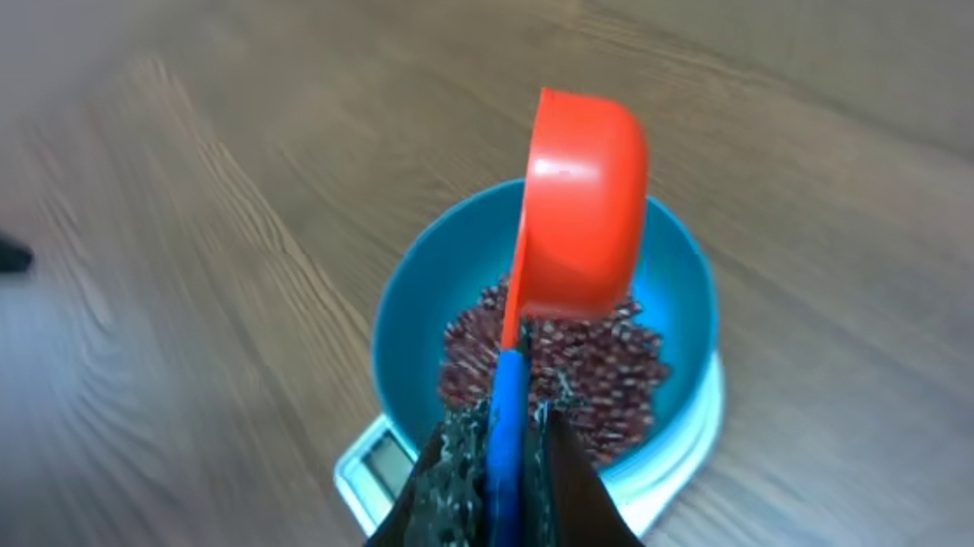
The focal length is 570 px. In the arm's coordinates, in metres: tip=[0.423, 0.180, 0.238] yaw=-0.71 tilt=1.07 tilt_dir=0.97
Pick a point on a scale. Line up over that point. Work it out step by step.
Scale: at (650, 476)
Spot straight below the gripper: (522, 438)
Offset right in the image ~ 0.020 m
Offset up in the image ~ 0.040 m (as if seen from straight overhead; perspective puts the point's pixel below the landing spot)
Image right, in the arm's axes = (cos(yaw), sin(yaw)) = (cos(-0.71), sin(-0.71)) = (0.758, -0.652)
Image up, in the arm's axes = (-sin(yaw), cos(yaw)) = (0.652, 0.758)
Move = offset right * image right + offset up * image up = 0.020 * (0.758, -0.652) + 0.040 * (0.652, 0.758) = (0.041, 0.017) m
New position = tip + move = (0.423, 0.180) + (0.041, 0.017) = (0.464, 0.197) m
Length of the move = sqrt(0.041**2 + 0.017**2) = 0.044 m
Lined up to begin with (within 0.02 m)? 0.044 >= 0.02, so no
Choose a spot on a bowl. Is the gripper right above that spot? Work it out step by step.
Bowl: at (455, 260)
Spot straight below the gripper: (522, 438)
Offset right in the image ~ -0.078 m
Offset up in the image ~ 0.156 m
Image right, in the arm's axes = (cos(yaw), sin(yaw)) = (cos(-0.71), sin(-0.71)) = (0.758, -0.652)
Image up, in the arm's axes = (-sin(yaw), cos(yaw)) = (0.652, 0.758)
Move = offset right * image right + offset up * image up = -0.078 * (0.758, -0.652) + 0.156 * (0.652, 0.758) = (0.043, 0.169) m
New position = tip + move = (0.423, 0.180) + (0.043, 0.169) = (0.466, 0.349) m
Length of the move = sqrt(0.043**2 + 0.169**2) = 0.174 m
Lined up (within 0.02 m)? 0.174 >= 0.02, so no
